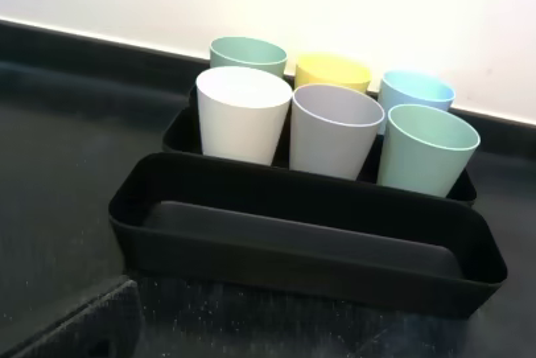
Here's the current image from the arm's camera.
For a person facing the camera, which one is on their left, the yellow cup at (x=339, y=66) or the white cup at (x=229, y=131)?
the yellow cup
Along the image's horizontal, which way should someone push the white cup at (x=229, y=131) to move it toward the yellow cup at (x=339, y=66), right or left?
right
